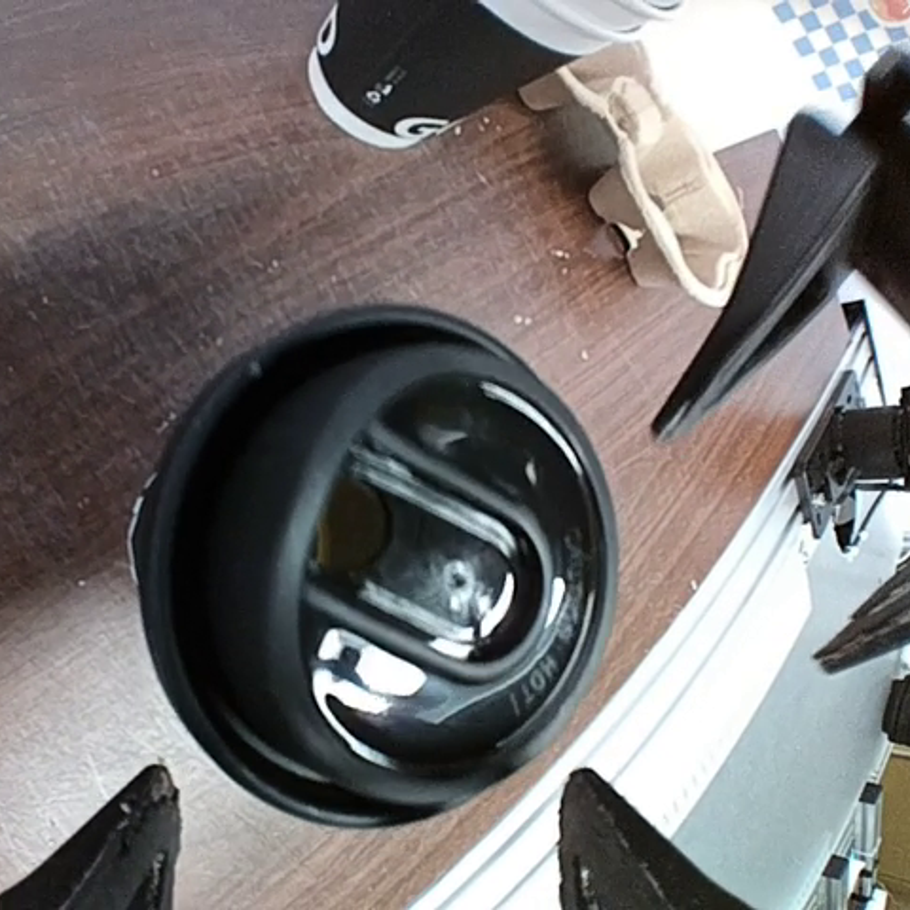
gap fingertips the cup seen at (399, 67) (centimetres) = 20.6
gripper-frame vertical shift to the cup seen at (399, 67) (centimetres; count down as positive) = -13.4
